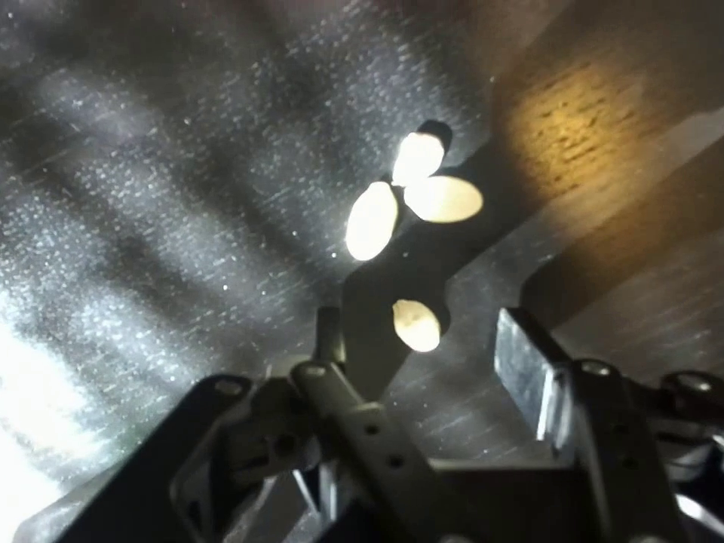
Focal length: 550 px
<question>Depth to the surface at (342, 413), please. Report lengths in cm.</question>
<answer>10.1 cm.</answer>
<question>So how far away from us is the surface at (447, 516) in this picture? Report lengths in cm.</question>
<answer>7.5 cm.</answer>
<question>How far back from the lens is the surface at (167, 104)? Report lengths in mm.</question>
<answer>148 mm.</answer>
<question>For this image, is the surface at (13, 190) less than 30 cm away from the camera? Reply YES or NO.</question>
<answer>YES.</answer>
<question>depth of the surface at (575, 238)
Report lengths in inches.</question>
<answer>6.7 in.</answer>
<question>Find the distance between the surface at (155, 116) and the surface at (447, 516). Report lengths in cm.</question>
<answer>12.6 cm.</answer>
